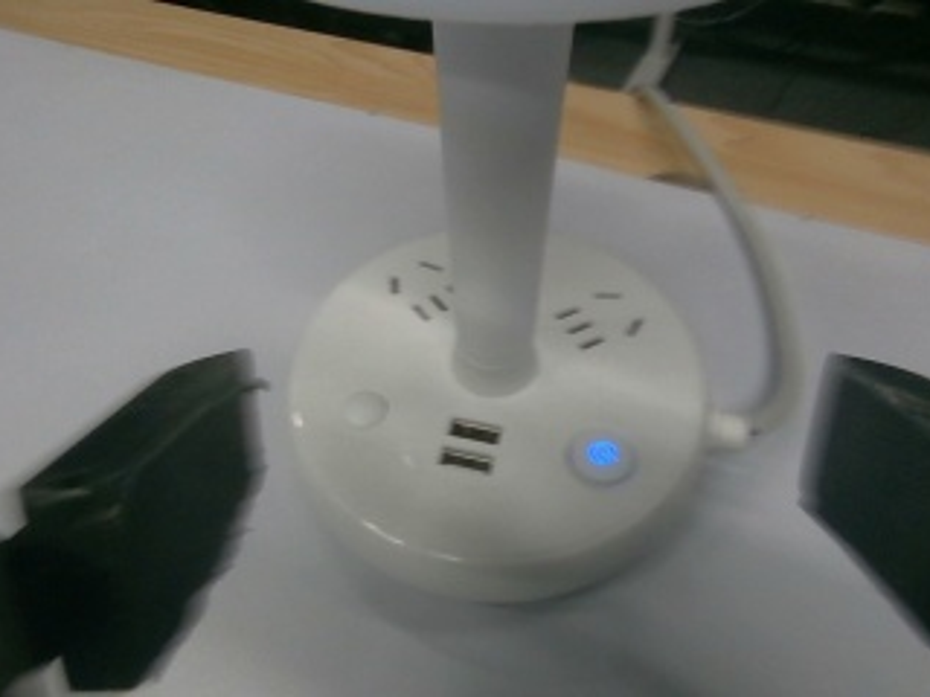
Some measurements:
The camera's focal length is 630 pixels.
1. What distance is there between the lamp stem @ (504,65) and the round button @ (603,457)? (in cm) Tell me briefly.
Between the lamp stem @ (504,65) and the round button @ (603,457), the distance is 9.5 cm.
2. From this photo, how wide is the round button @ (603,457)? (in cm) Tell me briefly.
The round button @ (603,457) measures 1.6 cm across.
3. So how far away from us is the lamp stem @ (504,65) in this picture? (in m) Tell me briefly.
The lamp stem @ (504,65) is at a depth of 0.103 m.
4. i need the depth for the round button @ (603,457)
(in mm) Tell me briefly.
The round button @ (603,457) sits 157 mm from the camera.
